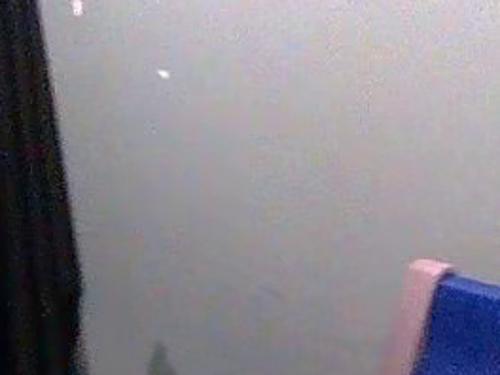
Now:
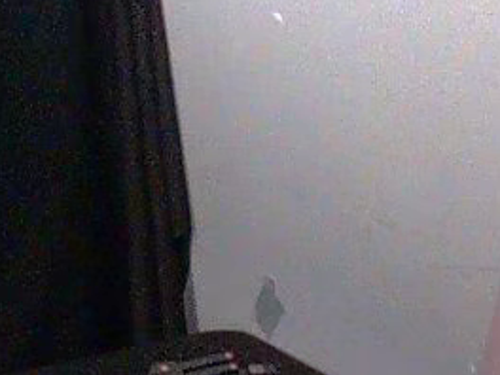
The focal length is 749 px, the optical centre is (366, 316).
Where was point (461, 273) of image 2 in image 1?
[350, 349]
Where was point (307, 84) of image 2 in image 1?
[195, 145]
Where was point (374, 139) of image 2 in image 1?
[262, 206]
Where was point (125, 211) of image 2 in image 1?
[6, 267]
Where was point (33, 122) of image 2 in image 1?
out of view
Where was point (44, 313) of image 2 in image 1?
out of view
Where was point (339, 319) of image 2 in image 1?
out of view
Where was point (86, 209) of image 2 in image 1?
out of view
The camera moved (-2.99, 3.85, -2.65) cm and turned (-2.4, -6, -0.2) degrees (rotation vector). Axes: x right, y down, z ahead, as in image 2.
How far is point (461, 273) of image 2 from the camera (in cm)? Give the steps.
Same point in image 1: (350, 349)
Lens distortion: small
Corrected for the turn = (350, 349) rotated by (2.4, 6, 0.2) degrees = (429, 318)
Disparity in y = 318 - 273 = 45 px
Pixels from centre = 318 - 316 = 2 px
Depth = (focal length × move down - pixels from centre × move ahead) / disparity = (749 × 3.85 - 2 × (-2.65)) / 45 = (2883.65 - (-5.3)) / 45 = 2888.95 / 45 = 64.2 cm
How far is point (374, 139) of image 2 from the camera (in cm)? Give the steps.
Same point in image 1: (262, 206)
Lens distortion: small
Corrected for the turn = (262, 206) rotated by (2.4, 6, 0.2) degrees = (341, 175)
Disparity in y = 175 - 139 = 36 px
Pixels from centre = 175 - 316 = -141 px
Depth = (focal length × move down - pixels from centre × move ahead) / disparity = (749 × 3.85 - (-141) × (-2.65)) / 36 = (2883.65 - 373.65) / 36 = 2510 / 36 = 69.7 cm
